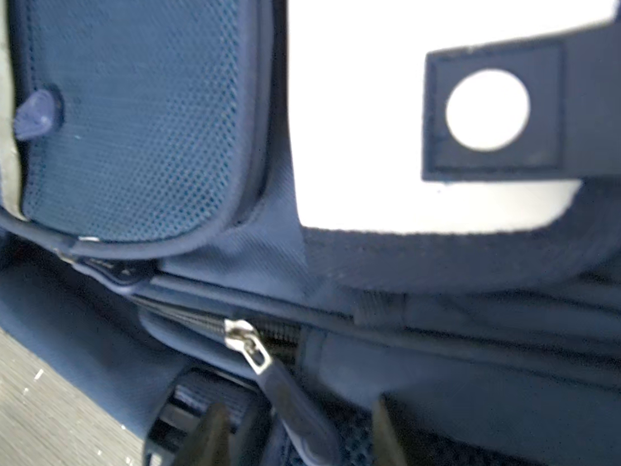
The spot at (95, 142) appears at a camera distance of 0.114 m.
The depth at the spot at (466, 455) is 0.088 m.
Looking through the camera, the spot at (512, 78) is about 0.061 m away.
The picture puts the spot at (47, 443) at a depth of 0.235 m.
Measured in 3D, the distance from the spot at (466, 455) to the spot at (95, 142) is 0.128 m.
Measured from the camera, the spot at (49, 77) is 0.121 m away.
